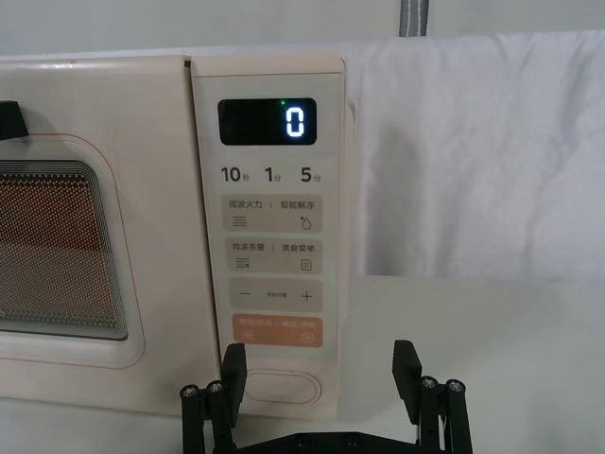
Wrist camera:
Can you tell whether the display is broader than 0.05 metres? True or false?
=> false
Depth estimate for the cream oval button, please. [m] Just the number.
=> 0.258
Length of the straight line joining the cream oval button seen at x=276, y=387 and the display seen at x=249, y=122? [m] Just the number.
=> 0.178
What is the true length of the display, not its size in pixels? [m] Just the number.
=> 0.052
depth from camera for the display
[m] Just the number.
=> 0.198
